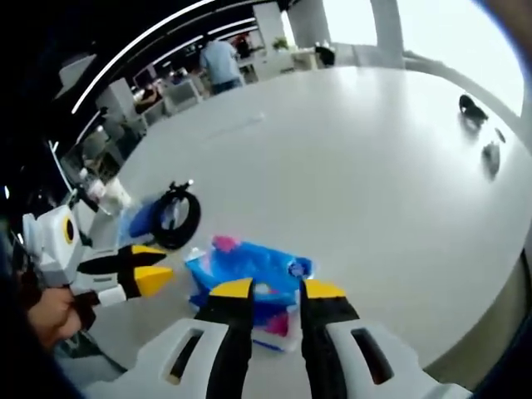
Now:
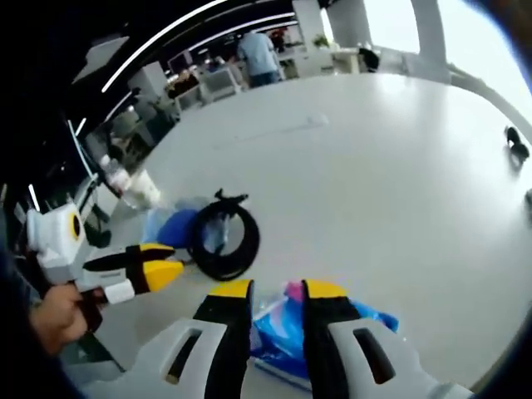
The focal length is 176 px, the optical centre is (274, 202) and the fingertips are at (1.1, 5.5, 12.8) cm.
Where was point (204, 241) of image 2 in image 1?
[162, 222]
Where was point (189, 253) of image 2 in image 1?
[152, 235]
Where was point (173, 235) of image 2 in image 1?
[140, 225]
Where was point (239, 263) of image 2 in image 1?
[183, 236]
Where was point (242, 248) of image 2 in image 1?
[187, 223]
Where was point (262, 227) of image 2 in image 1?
[204, 206]
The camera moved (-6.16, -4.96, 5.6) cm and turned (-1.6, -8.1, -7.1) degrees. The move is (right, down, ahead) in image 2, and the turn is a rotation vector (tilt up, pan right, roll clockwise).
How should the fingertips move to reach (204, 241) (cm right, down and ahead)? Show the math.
Same point in image 1: (162, 222)
Lens distortion: large, but it mostly cancels out here
Without the rotation = (162, 222) rotated by (1.6, 8.1, 7.1) degrees = (193, 204)
Disparity in y = 204 - 241 = -37 px
Pixels from centre = 204 - 202 = 2 px
Depth = (focal length * move down - pixels from centre * move ahead) / disparity = (176 * (-4.96) - 2 * 5.6) / (-37) = (-872.96 - 11.2) / (-37) = -884.16 / (-37) = 23.9 cm
Right of the camera ≈ -10.2 cm
Down from the camera ≈ 5.7 cm
Offset = (right, down, depth) - fingertips = (-10.2, 5.7, 23.9) - (1.1, 5.5, 12.8) = (-11.3, 0.2, 11.1) cm
If I closed now, would that point be between the fingertips? no
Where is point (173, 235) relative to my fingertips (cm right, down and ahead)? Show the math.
Same point in image 1: (140, 225)
Lens distortion: too large to triangulate
Depth ≈ 26.2 cm
Right of the camera ≈ -17.3 cm
Down from the camera ≈ 5.7 cm
Offset = (right, down, depth) - fingertips = (-17.3, 5.7, 26.2) - (1.1, 5.5, 12.8) = (-18.4, 0.2, 13.4) cm
If I closed now, would that point be between the fingertips? no
